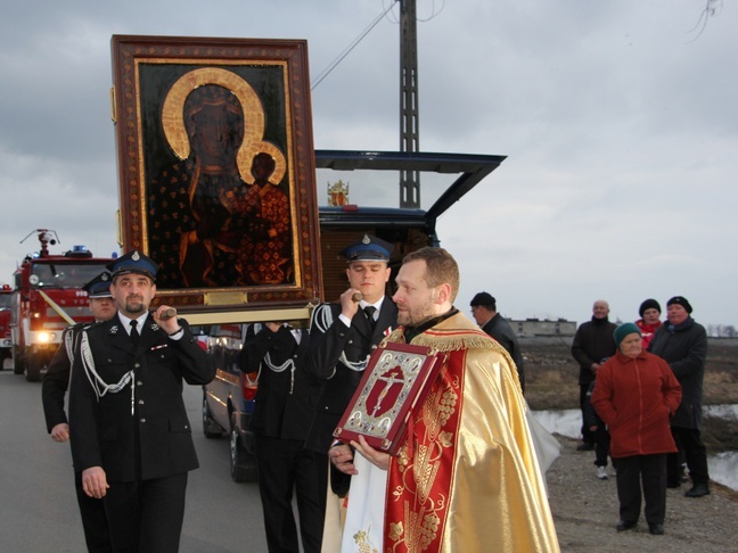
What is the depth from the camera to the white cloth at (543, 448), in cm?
399.3
